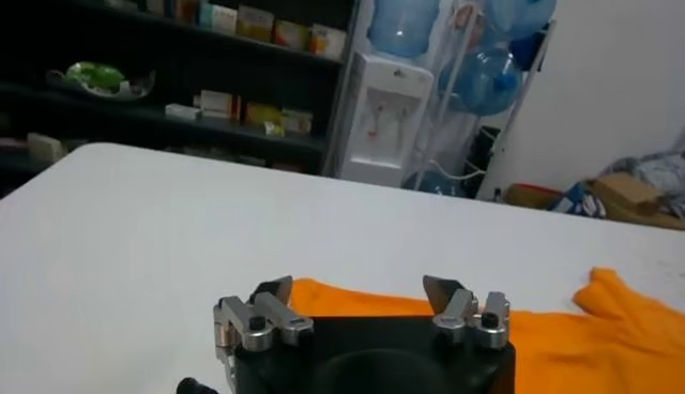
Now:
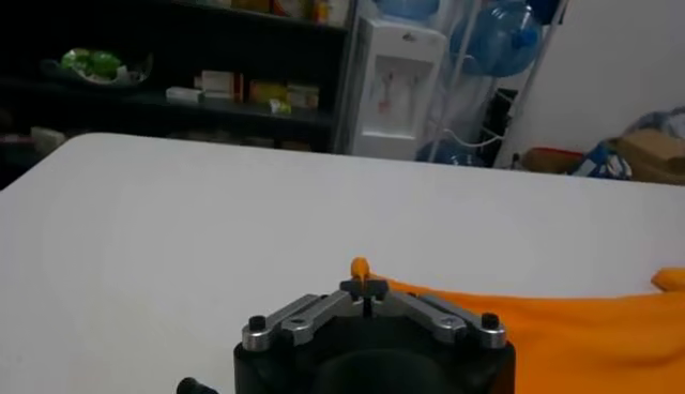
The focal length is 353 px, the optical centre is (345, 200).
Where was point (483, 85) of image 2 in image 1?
[468, 121]
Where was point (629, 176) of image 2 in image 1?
[603, 215]
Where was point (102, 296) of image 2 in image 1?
[105, 281]
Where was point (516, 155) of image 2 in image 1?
[498, 190]
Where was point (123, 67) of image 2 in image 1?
[126, 82]
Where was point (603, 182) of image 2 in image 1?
[559, 216]
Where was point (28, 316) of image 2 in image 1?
[42, 293]
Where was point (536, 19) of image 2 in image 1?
[517, 66]
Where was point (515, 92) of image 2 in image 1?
[498, 130]
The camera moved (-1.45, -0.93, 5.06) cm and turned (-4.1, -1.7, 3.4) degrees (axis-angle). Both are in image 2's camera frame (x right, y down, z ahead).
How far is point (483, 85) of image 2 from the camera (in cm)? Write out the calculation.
Same point in image 1: (468, 121)
Lens distortion: small
With the camera's turn undone = (468, 121) rotated by (4.1, 1.7, -3.4) degrees = (477, 85)
Parallax in x = 477 - 483 = -6 px, too small to triangulate
Depth: about 184.2 cm
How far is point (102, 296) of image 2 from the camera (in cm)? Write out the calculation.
Same point in image 1: (105, 281)
Lens distortion: small
With the camera's turn undone = (105, 281) rotated by (4.1, 1.7, -3.4) degrees = (128, 267)
Parallax in y = 267 - 296 = -29 px
Pixels from centre = 267 - 200 = 67 px
Depth = (focal length * move down - pixels from centre * move ahead) / parallax = (353 * (-0.93) - 67 * 5.06) / (-29) = (-328.29 - 339.02) / (-29) = -667.31 / (-29) = 23.0 cm
